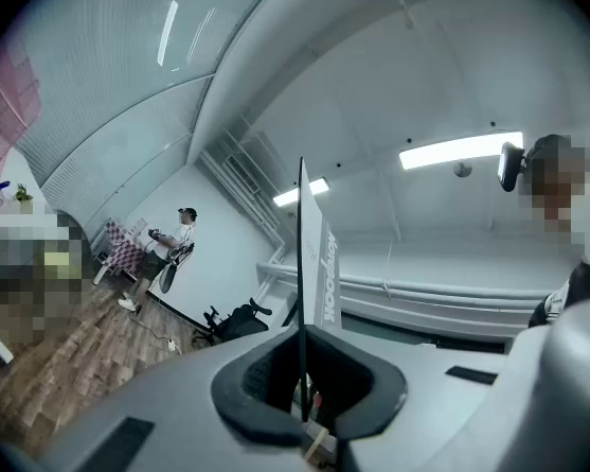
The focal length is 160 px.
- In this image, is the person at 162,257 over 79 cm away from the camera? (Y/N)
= Y.
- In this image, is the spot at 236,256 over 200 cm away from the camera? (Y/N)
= Y.
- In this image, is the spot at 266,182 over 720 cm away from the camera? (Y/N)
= N.
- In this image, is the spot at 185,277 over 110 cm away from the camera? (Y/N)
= Y.
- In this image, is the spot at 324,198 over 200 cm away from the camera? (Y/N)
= Y.
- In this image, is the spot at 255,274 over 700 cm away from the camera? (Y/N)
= N.
